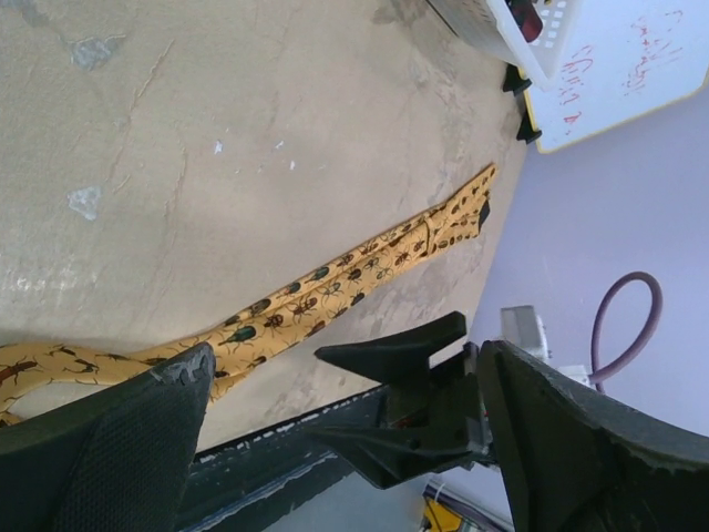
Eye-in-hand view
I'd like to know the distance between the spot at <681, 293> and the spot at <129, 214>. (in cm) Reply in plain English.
About 84.2 cm.

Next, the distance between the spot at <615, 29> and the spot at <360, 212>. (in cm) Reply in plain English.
It comes to 44.3 cm.

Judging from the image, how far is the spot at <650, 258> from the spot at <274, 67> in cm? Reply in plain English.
Estimated: 74.9 cm.

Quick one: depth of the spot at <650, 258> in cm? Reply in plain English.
About 79.2 cm from the camera.

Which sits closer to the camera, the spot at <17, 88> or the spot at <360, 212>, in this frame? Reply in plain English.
It looks like the spot at <17, 88> is nearer.

